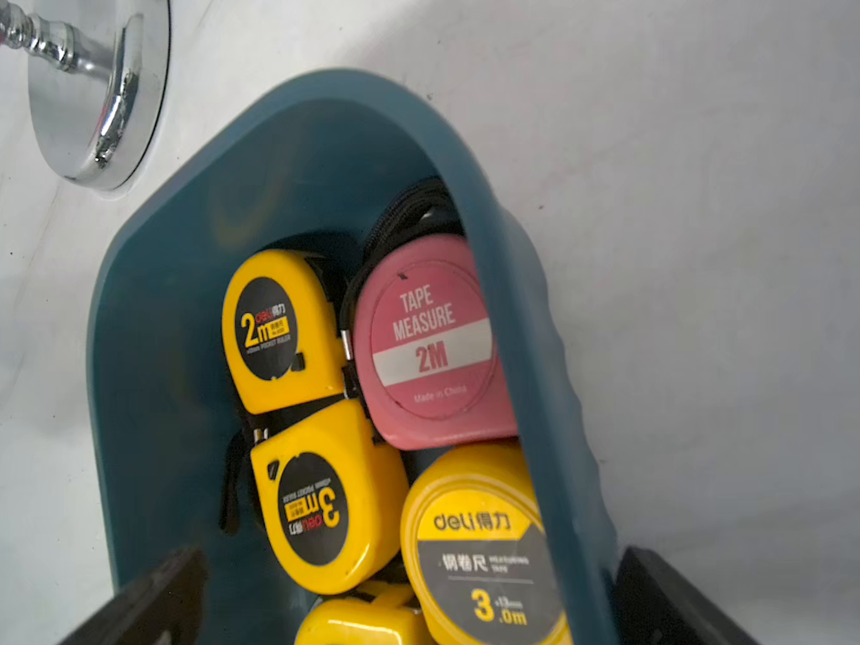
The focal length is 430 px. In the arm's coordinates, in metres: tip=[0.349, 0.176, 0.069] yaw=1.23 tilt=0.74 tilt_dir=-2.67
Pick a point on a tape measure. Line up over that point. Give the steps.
Tape measure: pixel (476, 558)
Going straight down, the gripper lands at: (458, 536)
Gap right in the image ≈ 0.005 m
Gap up in the image ≈ -0.005 m
Image right, in the arm's axes = (cos(yaw), sin(yaw)) = (cos(1.23), sin(1.23)) = (0.334, 0.942)
Image up, in the arm's axes = (-sin(yaw), cos(yaw)) = (-0.942, 0.334)
Move = gap right × image right + gap up × image up = 0.005 × (0.334, 0.942) + (-0.005) × (-0.942, 0.334) = (0.006, 0.003) m
New position = tip + move = (0.349, 0.176) + (0.006, 0.003) = (0.355, 0.179) m
Length of the move = √(0.006² + 0.003²) = 0.007 m
Lined up before moving (within 0.02 m)? 0.007 < 0.02, so yes
